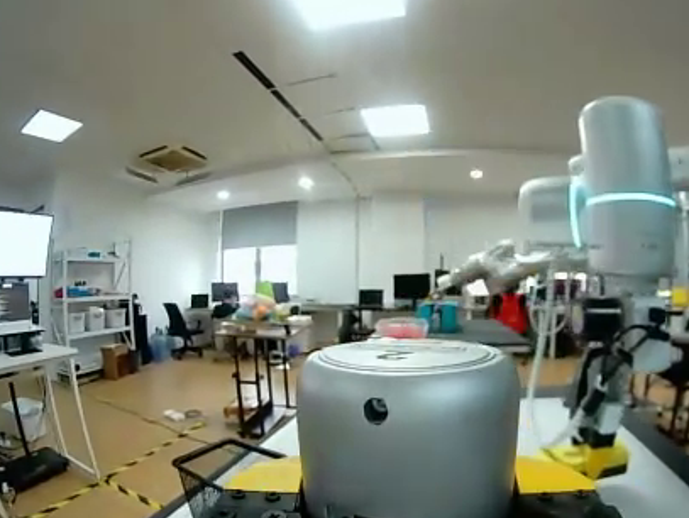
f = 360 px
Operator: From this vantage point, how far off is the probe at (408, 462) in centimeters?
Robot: 6 centimetres
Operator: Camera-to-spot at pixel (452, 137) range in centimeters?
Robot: 365 centimetres
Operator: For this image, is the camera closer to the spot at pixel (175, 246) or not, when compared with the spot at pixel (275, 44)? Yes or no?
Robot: No
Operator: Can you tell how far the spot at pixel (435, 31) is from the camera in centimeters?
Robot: 195 centimetres
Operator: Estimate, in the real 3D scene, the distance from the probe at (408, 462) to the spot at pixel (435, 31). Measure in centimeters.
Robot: 249 centimetres
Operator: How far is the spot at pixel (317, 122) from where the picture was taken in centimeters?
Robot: 341 centimetres
